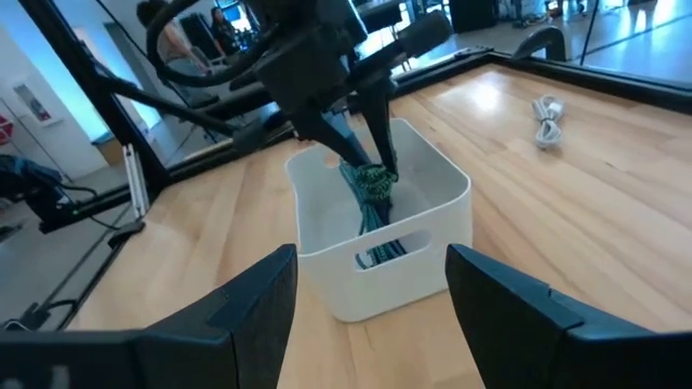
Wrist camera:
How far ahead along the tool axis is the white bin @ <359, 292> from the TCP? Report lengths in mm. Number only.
121
